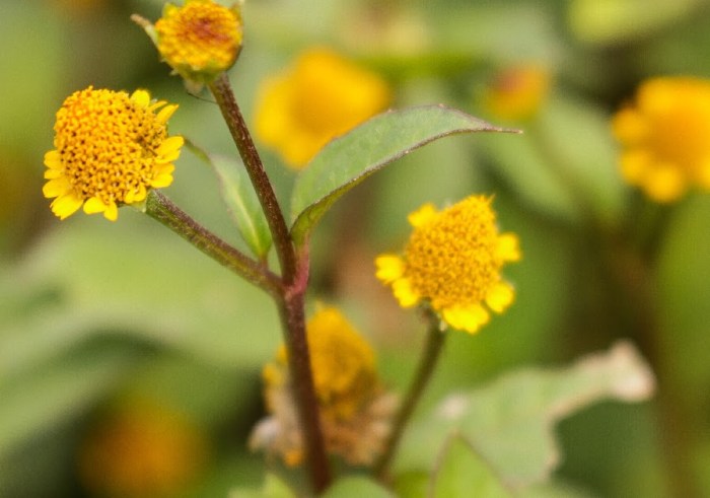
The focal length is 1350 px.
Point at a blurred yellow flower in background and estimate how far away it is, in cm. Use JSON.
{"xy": [333, 393], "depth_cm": 11.6}
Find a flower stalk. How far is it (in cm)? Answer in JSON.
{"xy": [287, 289], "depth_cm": 10.1}
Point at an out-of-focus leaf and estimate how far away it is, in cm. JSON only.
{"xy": [527, 414], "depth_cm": 12.8}
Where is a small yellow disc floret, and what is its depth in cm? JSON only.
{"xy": [453, 264], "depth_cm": 10.5}
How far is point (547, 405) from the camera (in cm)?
13.0
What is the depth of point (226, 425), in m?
0.183
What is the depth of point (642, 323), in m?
0.178
